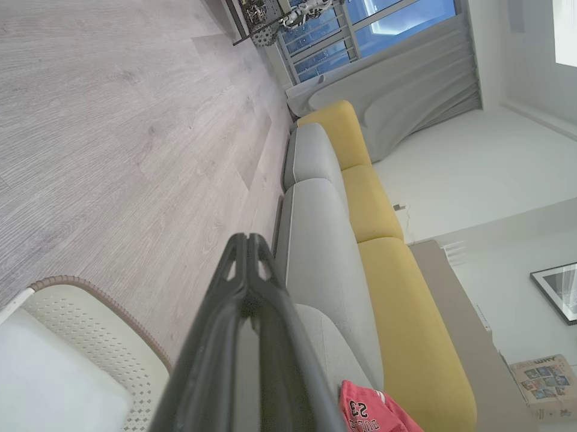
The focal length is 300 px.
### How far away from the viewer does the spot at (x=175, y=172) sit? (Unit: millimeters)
883 mm, roughly.

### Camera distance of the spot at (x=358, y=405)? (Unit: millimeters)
About 572 mm from the camera.

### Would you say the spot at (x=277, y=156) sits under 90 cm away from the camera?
Nope

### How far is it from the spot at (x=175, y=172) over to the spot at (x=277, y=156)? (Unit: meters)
Estimated: 1.330 m.

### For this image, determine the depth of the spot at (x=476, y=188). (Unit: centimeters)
Close to 256.5 cm.

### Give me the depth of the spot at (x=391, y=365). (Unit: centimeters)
Depth: 138.5 cm.

